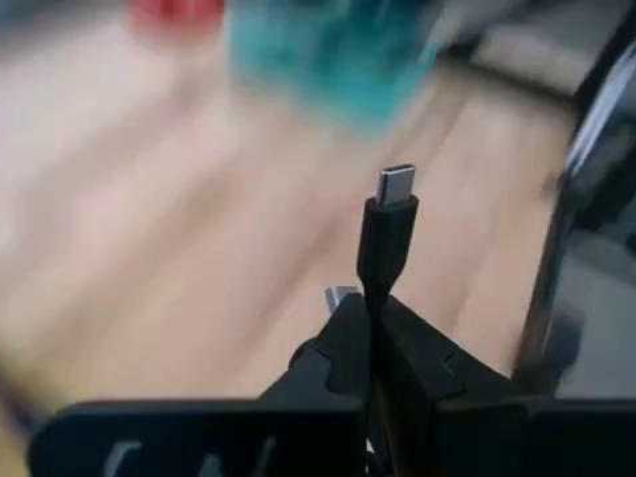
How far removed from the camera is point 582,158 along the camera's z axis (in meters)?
0.519

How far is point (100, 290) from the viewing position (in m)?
0.345

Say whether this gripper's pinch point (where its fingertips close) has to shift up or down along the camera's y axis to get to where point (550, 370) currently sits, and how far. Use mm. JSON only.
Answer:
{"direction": "down", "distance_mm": 84}

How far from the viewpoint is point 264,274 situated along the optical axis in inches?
14.56

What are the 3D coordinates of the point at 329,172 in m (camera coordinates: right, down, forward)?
(0.012, -0.069, 0.453)

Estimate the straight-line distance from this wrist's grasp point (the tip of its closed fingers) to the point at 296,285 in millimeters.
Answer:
261

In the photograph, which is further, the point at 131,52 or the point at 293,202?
the point at 131,52

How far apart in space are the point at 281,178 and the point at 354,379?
0.388m

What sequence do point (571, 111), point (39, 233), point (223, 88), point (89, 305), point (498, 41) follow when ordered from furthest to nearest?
point (498, 41) → point (571, 111) → point (223, 88) → point (39, 233) → point (89, 305)

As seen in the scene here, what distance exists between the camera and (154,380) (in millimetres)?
308

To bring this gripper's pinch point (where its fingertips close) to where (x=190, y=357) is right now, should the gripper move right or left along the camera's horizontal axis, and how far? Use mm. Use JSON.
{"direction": "left", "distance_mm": 109}

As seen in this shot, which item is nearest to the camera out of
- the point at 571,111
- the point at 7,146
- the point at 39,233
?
the point at 39,233

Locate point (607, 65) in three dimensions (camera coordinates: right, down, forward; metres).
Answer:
(0.391, -0.234, 0.562)

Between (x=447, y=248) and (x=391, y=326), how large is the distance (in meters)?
0.343

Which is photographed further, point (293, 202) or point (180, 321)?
point (293, 202)

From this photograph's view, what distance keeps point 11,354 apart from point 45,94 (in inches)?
11.94

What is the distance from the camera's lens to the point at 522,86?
0.603 metres

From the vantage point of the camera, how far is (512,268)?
40.5cm

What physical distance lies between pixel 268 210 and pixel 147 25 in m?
0.358

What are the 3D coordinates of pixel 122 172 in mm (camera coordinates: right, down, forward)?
(-189, -63, 422)

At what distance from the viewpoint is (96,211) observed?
391 mm

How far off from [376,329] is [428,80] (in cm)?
56.8

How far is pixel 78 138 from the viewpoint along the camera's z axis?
44.2cm

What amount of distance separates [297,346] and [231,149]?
0.230 meters

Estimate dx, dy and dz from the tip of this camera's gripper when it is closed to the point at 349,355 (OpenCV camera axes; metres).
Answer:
(-0.009, 0.000, -0.037)

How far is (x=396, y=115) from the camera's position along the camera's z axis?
52.6cm
